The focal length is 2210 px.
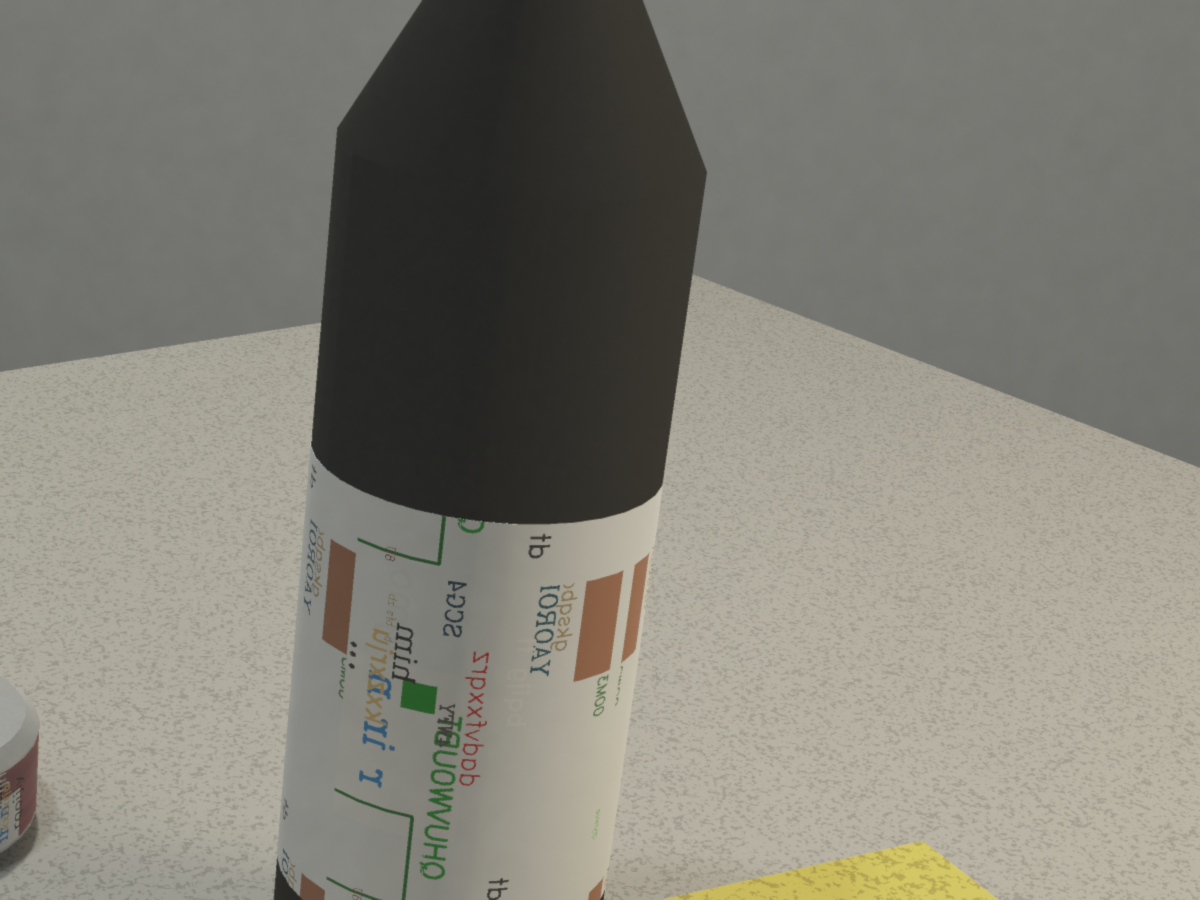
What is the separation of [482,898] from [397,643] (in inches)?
2.79

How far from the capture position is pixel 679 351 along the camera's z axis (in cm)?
52.9

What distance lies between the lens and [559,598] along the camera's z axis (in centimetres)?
52.0

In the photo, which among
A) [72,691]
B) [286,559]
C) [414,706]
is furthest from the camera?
[286,559]

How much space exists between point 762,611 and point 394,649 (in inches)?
14.20

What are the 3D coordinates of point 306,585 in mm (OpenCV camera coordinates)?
(-72, 33, 543)

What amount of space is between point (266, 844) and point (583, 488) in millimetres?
207

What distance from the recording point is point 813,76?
3021mm

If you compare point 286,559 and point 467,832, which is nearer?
point 467,832

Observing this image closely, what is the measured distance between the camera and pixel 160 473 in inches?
36.29

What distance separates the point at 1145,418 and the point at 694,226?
9.210ft

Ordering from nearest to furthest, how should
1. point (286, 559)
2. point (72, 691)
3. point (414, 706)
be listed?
point (414, 706) < point (72, 691) < point (286, 559)

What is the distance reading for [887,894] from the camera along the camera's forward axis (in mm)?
612

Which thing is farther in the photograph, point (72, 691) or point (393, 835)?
point (72, 691)

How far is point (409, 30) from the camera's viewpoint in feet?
1.65

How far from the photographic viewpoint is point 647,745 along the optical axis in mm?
748

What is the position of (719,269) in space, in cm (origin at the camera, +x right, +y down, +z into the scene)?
(16.9, -25.5, 311.3)

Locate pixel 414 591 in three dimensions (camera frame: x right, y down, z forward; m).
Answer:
(-0.043, 0.033, 0.516)

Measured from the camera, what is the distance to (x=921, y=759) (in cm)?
76.3

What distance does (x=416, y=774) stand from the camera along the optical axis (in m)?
0.53

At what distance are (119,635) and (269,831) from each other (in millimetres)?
140

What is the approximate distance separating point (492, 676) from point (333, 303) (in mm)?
95

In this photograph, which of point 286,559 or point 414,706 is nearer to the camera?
point 414,706
